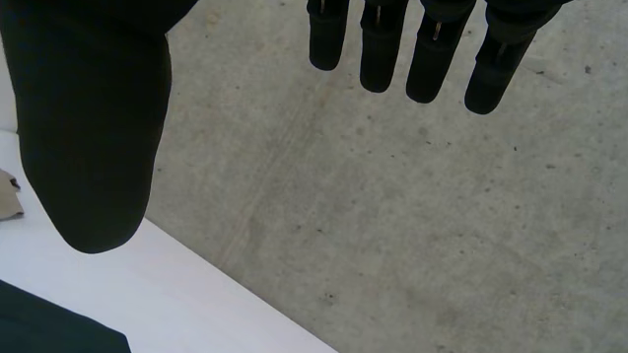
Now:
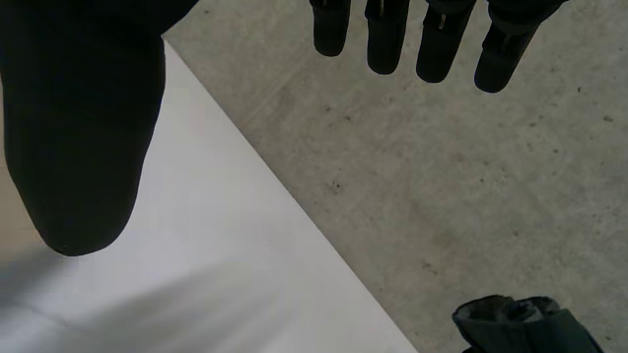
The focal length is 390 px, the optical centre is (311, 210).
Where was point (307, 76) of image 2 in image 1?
[269, 202]
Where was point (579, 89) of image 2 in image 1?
[515, 148]
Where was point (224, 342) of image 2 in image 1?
out of view
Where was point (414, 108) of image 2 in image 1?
[377, 205]
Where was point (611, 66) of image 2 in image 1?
[533, 122]
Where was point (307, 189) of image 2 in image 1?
[302, 308]
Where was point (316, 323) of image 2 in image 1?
out of view
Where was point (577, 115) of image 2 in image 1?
[523, 171]
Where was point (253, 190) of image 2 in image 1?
[252, 335]
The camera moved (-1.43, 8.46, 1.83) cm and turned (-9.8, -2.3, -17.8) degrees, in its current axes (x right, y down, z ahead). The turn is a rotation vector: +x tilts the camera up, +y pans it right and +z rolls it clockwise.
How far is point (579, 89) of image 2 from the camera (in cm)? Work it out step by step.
Match in image 1: (515, 148)
Lens distortion: small
Without the rotation = (515, 148) rotated by (9.8, 2.3, 17.8) degrees = (562, 149)
Shift in y = 149 - 89 = 60 px
Pixels from centre = 149 - 210 = -61 px
Depth = (focal length * move down - pixels from centre * move ahead) / shift = (390 * 8.46 - (-61) * 1.83) / 60 = (3299.4 - (-111.63)) / 60 = 3411.03 / 60 = 56.9 cm
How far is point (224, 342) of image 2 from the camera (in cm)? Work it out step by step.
Match in image 1: out of view, so can't triangulate
Estimated depth: about 31.9 cm
